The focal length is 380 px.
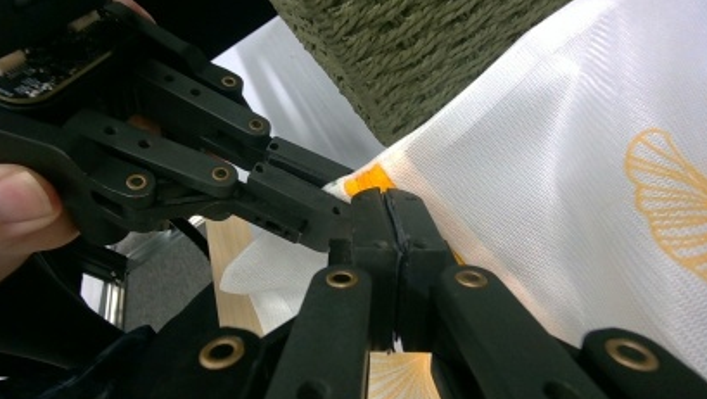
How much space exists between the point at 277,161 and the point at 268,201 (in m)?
0.01

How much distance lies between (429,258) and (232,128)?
83mm

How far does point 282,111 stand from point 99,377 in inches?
11.00

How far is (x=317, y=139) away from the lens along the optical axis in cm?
24.7

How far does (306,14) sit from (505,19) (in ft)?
0.31

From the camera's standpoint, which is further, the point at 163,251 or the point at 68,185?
the point at 163,251

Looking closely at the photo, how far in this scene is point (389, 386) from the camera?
13.8cm

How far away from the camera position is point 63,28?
4.38 inches

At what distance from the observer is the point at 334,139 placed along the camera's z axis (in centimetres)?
23.9

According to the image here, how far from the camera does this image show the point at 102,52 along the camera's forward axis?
11.5cm

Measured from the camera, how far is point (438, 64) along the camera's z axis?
0.18 meters

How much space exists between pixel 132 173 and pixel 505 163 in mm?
113

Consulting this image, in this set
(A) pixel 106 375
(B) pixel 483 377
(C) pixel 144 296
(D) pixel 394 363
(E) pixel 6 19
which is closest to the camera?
(B) pixel 483 377

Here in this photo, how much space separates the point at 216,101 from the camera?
0.13 m

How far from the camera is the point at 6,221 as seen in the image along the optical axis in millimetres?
105

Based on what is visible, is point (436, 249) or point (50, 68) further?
point (50, 68)

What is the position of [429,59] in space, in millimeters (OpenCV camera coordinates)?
(35, -65, 174)

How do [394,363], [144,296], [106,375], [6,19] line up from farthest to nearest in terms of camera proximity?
1. [144,296]
2. [106,375]
3. [394,363]
4. [6,19]

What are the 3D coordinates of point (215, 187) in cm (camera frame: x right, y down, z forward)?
(-4.1, -0.4, 11.0)

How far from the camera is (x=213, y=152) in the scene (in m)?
0.14

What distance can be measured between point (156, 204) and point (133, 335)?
0.32 meters

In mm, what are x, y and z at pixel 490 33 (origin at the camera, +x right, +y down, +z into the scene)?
(64, -78, 177)

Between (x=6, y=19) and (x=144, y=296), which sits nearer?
(x=6, y=19)
